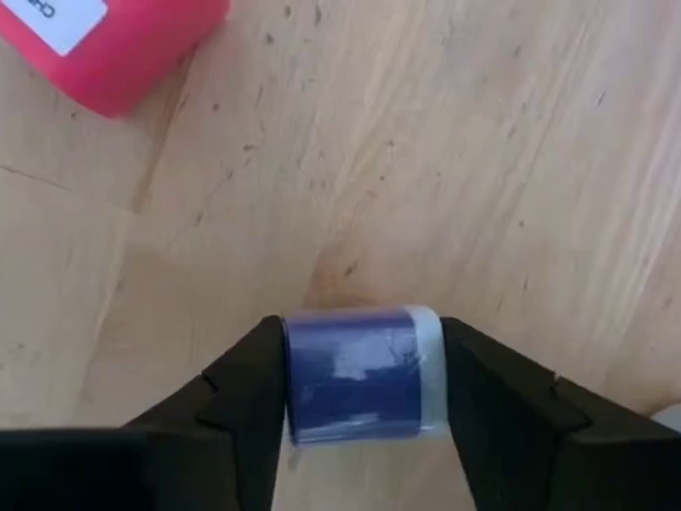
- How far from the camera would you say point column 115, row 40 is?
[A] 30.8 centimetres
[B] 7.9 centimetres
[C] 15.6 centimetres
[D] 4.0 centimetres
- B
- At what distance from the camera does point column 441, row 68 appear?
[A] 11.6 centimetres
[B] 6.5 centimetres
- A
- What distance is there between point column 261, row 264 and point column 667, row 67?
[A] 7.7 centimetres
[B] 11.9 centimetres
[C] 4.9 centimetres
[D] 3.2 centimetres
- B
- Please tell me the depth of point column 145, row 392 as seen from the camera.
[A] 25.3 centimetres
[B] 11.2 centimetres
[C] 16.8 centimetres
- B
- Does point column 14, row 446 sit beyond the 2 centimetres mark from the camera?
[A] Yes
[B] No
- A
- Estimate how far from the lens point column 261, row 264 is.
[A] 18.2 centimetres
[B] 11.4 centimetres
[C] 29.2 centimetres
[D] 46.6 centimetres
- B
